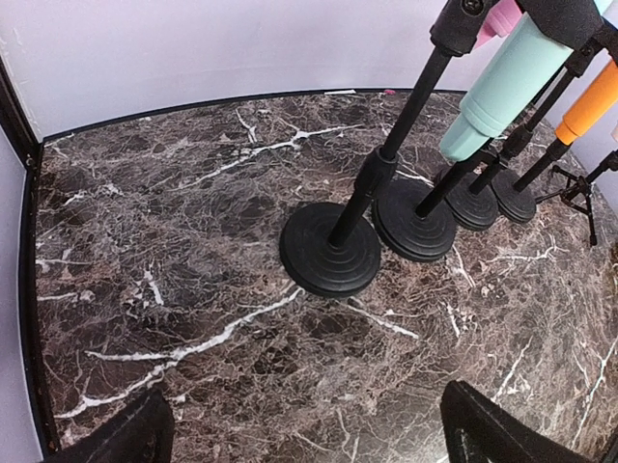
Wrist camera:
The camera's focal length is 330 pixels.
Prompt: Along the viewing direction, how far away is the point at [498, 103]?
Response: 152 millimeters

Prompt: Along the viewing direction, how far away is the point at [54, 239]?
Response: 293 millimeters

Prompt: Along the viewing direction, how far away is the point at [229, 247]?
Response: 334 millimeters

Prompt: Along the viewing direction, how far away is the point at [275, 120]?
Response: 444 millimeters

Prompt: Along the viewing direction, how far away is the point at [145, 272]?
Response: 301 millimeters

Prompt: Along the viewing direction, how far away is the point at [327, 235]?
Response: 340 millimeters

